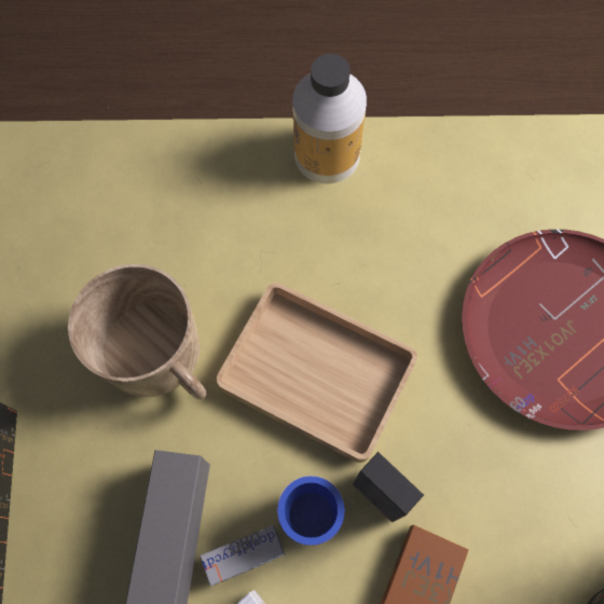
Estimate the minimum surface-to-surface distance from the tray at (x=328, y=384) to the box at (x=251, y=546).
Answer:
7.3 centimetres
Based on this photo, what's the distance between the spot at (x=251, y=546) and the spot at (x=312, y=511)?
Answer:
5.4 centimetres
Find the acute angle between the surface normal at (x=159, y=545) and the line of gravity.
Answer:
0°
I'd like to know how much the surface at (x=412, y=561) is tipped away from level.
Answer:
0°
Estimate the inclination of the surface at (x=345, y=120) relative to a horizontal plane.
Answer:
56°
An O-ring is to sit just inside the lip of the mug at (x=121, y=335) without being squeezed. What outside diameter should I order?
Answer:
8.7 centimetres
